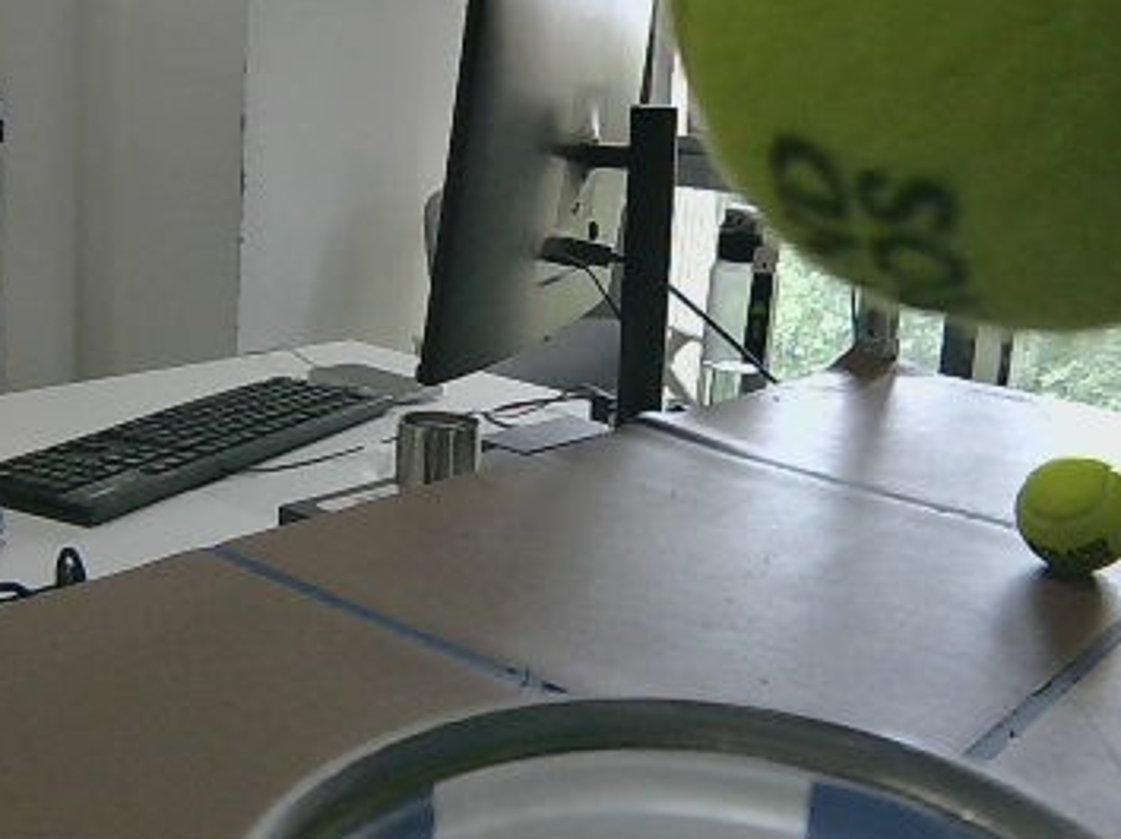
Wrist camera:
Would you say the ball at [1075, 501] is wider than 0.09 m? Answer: No.
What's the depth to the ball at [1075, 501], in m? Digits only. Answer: 0.828
